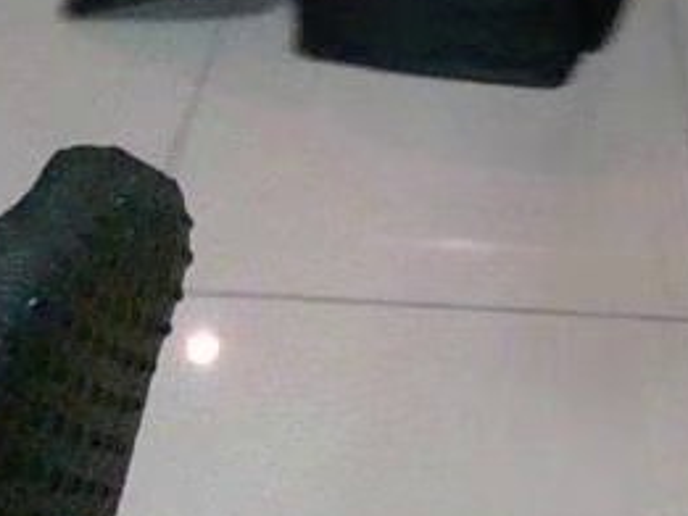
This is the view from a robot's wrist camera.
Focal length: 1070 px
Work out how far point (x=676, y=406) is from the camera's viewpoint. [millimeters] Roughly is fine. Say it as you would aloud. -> eight hundred forty-six millimetres
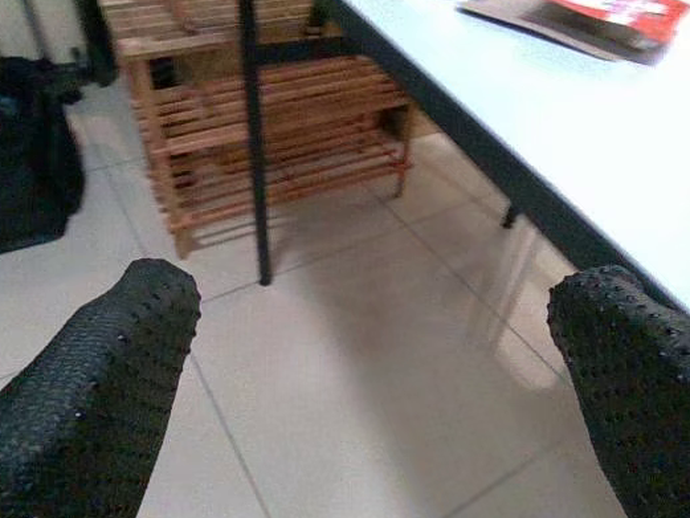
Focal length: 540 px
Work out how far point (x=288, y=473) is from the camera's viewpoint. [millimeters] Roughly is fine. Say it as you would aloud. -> seven hundred eighty-five millimetres
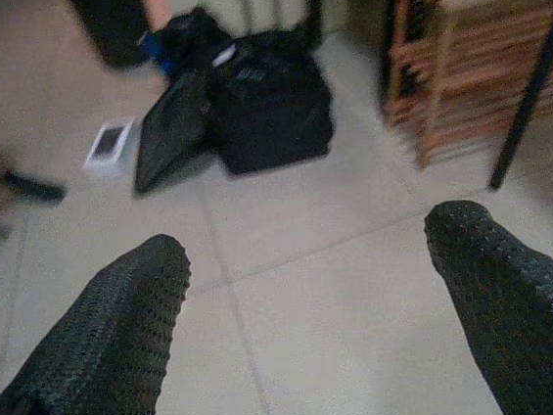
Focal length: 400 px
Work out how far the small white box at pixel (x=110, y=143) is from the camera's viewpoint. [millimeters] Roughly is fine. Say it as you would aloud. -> one thousand two hundred thirty-two millimetres
